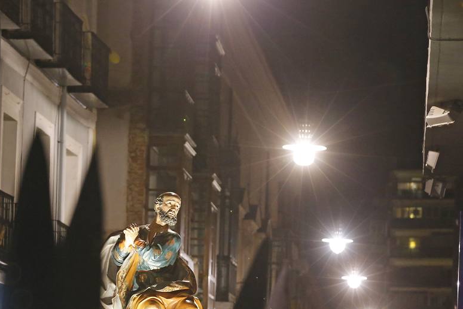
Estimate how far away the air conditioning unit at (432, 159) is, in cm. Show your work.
Endpoints: (437, 151), (432, 171)
Physical span ≈ 32.2 cm
Apparent span = √((437 - 432)² + (171 - 151)²) = 21 px
Focal length ≈ 1380 px
Depth = focal length × physical span / apparent span = 1380 × 32.2 / 21 = 2116.0 cm
